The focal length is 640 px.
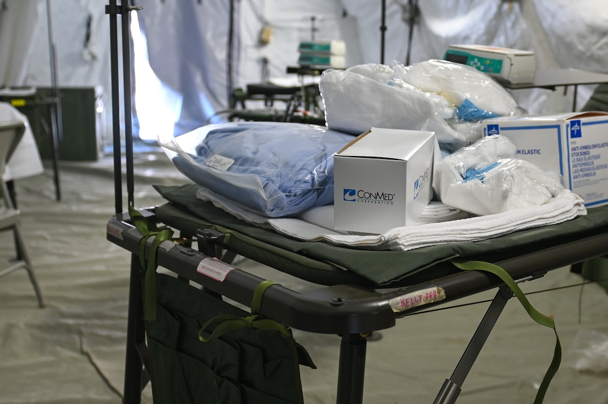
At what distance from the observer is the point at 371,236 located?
2.79ft

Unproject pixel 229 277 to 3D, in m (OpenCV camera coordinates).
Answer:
(-0.09, 0.09, 0.83)

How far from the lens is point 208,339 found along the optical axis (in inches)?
31.4

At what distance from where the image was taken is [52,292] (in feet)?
8.76

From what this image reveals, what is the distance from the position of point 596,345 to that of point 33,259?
7.95 feet

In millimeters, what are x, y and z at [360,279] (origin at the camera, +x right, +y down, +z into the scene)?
(68, 90, 756)

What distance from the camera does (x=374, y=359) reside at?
1968 mm

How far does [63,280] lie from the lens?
281cm

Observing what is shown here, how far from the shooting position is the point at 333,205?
1.00m

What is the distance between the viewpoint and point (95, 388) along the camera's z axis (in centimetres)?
190

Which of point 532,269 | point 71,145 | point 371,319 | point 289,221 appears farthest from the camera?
point 71,145

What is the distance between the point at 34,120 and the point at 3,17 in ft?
3.77

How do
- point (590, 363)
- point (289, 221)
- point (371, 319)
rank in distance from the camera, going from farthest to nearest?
1. point (590, 363)
2. point (289, 221)
3. point (371, 319)

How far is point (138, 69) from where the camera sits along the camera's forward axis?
6538mm

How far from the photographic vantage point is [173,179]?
15.6 feet

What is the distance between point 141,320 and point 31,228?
109 inches

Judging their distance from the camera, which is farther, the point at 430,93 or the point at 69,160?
the point at 69,160

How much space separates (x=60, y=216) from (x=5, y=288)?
3.83ft

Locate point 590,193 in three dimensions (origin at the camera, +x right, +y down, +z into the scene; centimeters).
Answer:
(51, -1, 108)

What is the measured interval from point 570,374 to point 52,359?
5.03ft

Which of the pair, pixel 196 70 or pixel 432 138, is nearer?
pixel 432 138

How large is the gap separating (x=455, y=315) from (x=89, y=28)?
202 inches

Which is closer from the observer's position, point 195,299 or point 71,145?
point 195,299
